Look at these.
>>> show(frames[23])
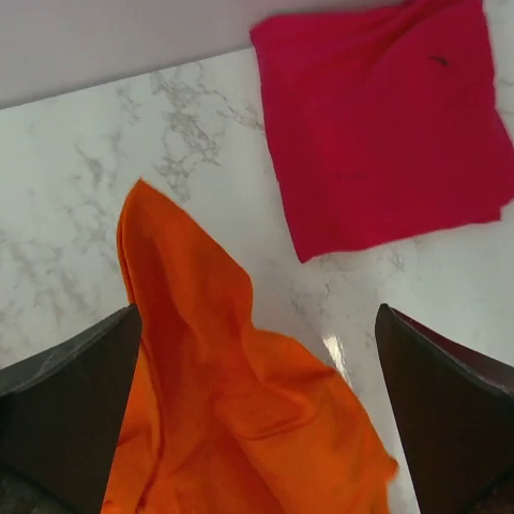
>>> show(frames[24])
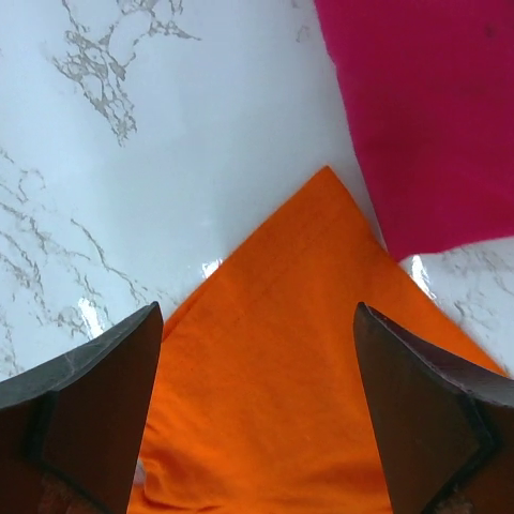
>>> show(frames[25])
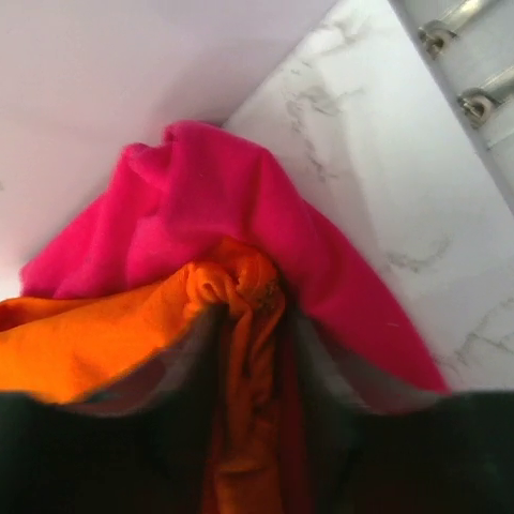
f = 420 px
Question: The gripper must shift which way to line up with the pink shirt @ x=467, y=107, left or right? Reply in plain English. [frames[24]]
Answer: The pink shirt @ x=467, y=107? right.

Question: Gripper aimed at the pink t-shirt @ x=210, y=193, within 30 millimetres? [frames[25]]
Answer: No

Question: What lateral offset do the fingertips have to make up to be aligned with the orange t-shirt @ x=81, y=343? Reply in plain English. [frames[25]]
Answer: Something like 65 millimetres to the left.

